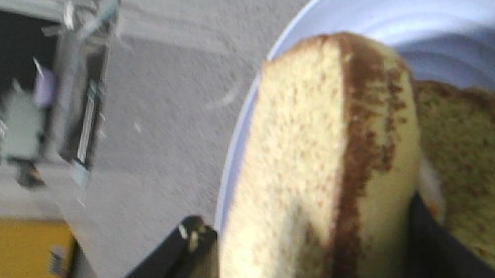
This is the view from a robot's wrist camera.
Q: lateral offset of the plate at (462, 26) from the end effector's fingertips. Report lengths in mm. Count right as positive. 58
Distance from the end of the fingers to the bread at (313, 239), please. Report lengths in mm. 11
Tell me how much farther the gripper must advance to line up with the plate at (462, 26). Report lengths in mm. 85
